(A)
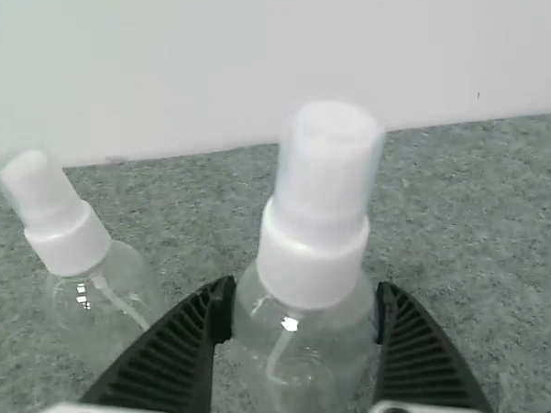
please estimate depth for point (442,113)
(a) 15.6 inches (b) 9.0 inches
a
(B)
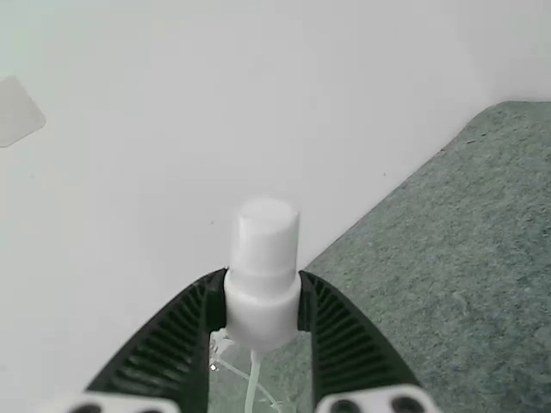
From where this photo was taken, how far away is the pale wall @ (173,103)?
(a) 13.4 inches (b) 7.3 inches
a
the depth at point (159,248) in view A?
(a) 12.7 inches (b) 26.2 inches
a
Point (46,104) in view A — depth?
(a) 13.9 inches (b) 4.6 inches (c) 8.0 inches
a
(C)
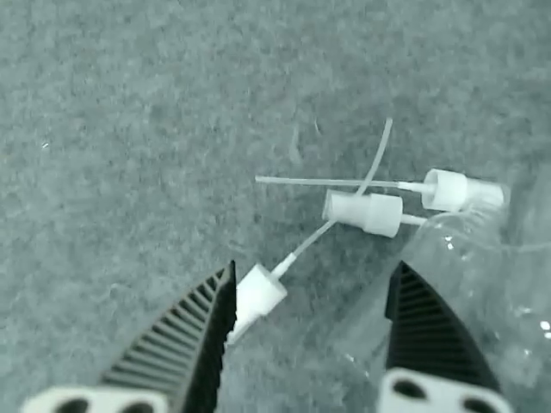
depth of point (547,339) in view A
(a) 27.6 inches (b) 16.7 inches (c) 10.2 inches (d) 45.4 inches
c
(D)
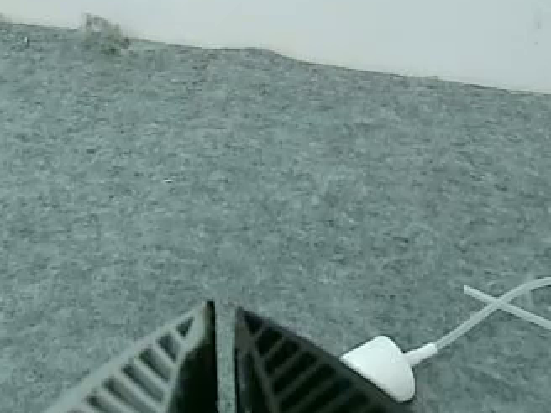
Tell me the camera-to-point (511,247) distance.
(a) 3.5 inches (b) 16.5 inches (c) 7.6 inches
b
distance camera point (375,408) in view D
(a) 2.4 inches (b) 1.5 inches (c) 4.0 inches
c
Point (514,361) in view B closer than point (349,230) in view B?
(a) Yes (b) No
a
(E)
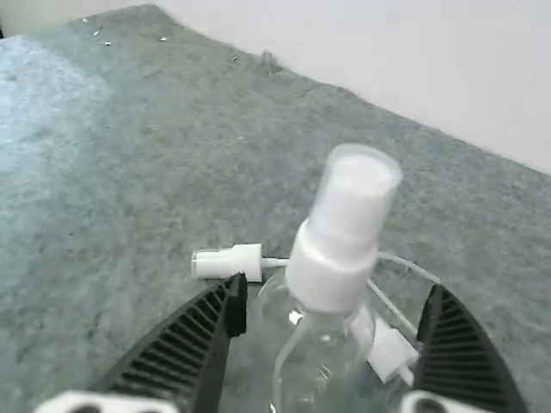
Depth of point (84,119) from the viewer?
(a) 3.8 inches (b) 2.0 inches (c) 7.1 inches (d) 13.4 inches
d
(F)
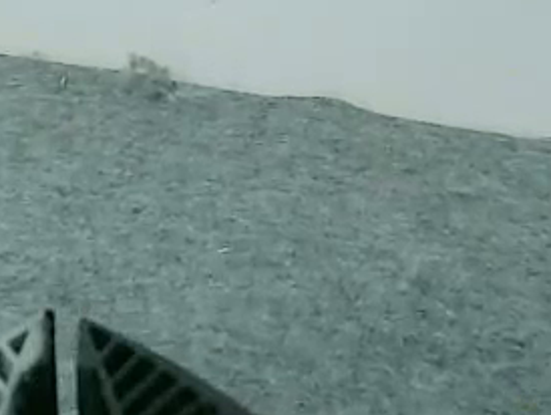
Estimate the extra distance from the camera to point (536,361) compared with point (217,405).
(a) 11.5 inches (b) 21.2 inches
a
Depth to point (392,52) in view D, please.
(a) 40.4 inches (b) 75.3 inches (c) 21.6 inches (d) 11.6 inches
c
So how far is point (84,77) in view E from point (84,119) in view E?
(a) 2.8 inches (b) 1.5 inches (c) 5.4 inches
a
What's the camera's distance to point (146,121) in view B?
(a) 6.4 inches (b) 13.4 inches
b
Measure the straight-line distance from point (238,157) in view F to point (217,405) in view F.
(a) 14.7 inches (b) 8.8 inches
a
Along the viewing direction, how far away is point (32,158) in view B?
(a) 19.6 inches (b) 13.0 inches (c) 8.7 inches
b
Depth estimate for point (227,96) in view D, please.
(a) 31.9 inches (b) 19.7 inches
b
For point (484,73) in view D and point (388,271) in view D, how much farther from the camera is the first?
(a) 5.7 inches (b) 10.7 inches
a
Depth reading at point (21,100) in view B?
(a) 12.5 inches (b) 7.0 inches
a
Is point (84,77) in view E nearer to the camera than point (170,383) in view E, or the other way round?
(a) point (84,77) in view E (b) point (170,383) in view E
b
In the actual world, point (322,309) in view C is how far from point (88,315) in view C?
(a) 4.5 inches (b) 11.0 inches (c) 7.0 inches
a
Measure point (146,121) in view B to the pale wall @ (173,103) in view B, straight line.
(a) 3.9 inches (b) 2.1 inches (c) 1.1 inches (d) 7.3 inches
c
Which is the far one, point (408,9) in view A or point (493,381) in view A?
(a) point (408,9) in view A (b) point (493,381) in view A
a
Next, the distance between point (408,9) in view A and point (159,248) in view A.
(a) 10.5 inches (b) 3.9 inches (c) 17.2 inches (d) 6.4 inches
a
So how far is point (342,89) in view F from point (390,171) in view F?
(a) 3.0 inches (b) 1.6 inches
a
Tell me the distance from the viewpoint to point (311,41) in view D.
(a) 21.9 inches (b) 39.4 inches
a
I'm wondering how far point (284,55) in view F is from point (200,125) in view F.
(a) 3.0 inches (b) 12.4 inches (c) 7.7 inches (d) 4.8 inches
a
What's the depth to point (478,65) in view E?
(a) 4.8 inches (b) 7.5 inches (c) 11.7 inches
c
